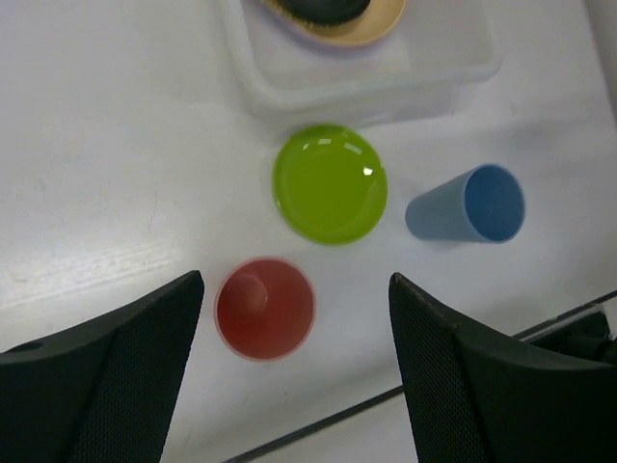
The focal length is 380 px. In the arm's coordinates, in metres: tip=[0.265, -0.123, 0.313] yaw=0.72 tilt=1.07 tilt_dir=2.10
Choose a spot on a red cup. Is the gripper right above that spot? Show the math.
Red cup: pixel (265, 309)
Going straight down, the gripper lands at: (216, 288)
Offset right in the image ~ 0.053 m
Offset up in the image ~ -0.023 m
Image right, in the arm's axes = (cos(yaw), sin(yaw)) = (cos(0.72), sin(0.72)) = (0.752, 0.659)
Image up, in the arm's axes = (-sin(yaw), cos(yaw)) = (-0.659, 0.752)
Move = offset right * image right + offset up * image up = 0.053 * (0.752, 0.659) + (-0.023) * (-0.659, 0.752) = (0.055, 0.018) m
Goal = tip + move = (0.265, -0.123) + (0.055, 0.018) = (0.320, -0.105) m
Length of the move = sqrt(0.055**2 + 0.018**2) = 0.058 m
Lined up (within 0.02 m)? 0.058 >= 0.02, so no
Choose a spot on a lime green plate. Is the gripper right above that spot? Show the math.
Lime green plate: pixel (330, 183)
Going straight down, the gripper lands at: (216, 288)
Offset right in the image ~ 0.130 m
Offset up in the image ~ 0.130 m
Image right, in the arm's axes = (cos(yaw), sin(yaw)) = (cos(0.72), sin(0.72)) = (0.752, 0.659)
Image up, in the arm's axes = (-sin(yaw), cos(yaw)) = (-0.659, 0.752)
Move = offset right * image right + offset up * image up = 0.130 * (0.752, 0.659) + 0.130 * (-0.659, 0.752) = (0.012, 0.183) m
Goal = tip + move = (0.265, -0.123) + (0.012, 0.183) = (0.277, 0.060) m
Length of the move = sqrt(0.012**2 + 0.183**2) = 0.183 m
Lined up (within 0.02 m)? 0.183 >= 0.02, so no
